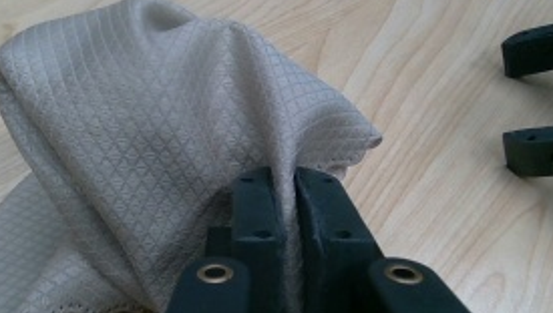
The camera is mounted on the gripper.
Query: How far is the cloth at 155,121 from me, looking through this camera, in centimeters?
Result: 10.1cm
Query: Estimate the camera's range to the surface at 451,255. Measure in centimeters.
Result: 17.8cm
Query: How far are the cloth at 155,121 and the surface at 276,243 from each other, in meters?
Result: 0.044m
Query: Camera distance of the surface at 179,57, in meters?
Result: 0.110m
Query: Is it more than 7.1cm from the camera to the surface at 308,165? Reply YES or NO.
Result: YES
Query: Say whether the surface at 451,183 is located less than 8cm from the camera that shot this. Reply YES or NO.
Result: NO
